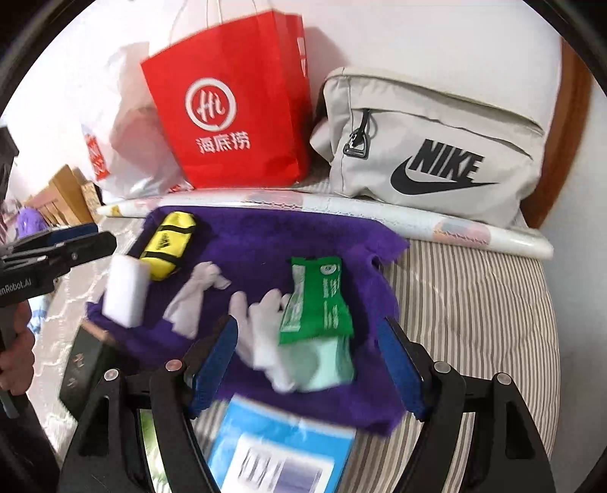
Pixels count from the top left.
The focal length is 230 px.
Q: The white glove at [262, 322] vs point [170, 309], which is nearer the lens?
A: The white glove at [262, 322].
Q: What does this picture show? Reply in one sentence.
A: A black gripper reaches toward a purple cloth holding small items such as white gloves and a green packet, with a red paper bag and a pale Nike bag behind it.
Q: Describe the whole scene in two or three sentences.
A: Several small items, including a yellow and black object, a white cylinder, white gloves and a green packet, lie on a purple cloth over striped fabric. Behind them are a long pale roll, a red paper bag with white lettering and a light-coloured Nike bag. Black gripper jaws with blue pads come in from the bottom, and part of another device and a hand are visible at the left.
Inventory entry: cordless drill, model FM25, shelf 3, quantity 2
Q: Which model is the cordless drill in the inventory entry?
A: FM25
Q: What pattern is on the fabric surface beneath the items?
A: Narrow stripes
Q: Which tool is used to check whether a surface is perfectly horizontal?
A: A spirit level
